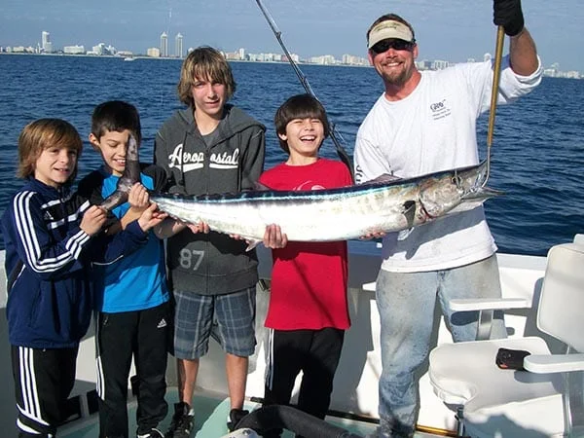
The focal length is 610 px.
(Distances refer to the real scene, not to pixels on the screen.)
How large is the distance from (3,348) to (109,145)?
1.31 metres

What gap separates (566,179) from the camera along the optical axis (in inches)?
560

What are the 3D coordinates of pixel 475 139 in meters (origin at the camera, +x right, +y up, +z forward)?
(0.97, 0.42, 3.22)

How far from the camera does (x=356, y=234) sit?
3.20 metres

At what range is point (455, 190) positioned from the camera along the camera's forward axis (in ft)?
9.66

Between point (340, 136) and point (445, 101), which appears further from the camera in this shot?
point (340, 136)

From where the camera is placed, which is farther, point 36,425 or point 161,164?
point 161,164

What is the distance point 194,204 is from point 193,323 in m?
0.68

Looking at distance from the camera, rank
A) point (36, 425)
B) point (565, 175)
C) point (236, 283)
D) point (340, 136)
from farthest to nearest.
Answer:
point (565, 175)
point (340, 136)
point (236, 283)
point (36, 425)

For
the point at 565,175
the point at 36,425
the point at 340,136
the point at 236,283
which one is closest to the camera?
the point at 36,425

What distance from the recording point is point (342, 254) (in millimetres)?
3377

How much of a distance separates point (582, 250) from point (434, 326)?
1176 mm

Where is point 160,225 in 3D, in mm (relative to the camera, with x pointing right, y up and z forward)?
(-725, -35, 3338)

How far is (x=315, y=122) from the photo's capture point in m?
3.38

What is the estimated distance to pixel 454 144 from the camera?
125 inches

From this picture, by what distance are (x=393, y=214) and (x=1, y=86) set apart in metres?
38.4

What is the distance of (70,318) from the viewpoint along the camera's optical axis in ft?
9.52

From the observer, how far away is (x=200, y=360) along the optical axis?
14.0 feet

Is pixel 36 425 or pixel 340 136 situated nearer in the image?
pixel 36 425

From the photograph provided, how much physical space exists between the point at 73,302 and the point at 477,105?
2.27 meters

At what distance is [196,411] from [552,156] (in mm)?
16026

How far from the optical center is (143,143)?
53.3 ft

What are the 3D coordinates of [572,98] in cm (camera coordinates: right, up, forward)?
(2415, 1034, 5222)
